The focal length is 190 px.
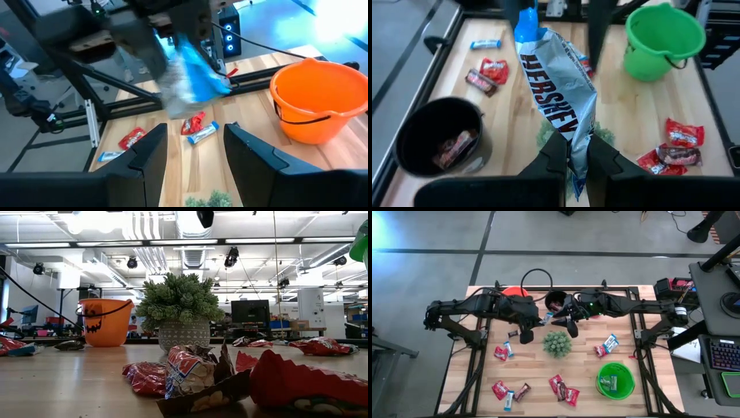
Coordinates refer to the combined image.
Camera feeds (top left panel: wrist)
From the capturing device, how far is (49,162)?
1758 mm

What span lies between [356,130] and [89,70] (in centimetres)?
68.4

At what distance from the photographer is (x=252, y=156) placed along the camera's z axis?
0.237 feet

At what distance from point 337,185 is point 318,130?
388mm

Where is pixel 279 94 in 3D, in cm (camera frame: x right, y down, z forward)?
(22.6, -1.8, 43.8)

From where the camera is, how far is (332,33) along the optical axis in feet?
6.91

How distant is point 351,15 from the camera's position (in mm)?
2283

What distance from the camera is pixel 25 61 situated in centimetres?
282.8

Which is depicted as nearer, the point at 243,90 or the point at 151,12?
the point at 151,12

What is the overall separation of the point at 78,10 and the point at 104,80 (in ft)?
1.44

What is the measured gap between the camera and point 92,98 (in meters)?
0.60

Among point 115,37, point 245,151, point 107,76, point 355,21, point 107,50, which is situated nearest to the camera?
point 245,151

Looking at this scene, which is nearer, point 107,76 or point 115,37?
point 115,37

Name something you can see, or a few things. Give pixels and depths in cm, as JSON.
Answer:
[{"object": "orange pumpkin bucket", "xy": [313, 101], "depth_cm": 45.2}]

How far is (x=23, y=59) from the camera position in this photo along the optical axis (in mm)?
2783

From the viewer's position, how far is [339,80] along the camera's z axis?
0.39m

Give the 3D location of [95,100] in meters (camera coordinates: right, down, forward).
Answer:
(-0.285, -0.006, 0.604)

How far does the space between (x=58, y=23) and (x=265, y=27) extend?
9.753ft
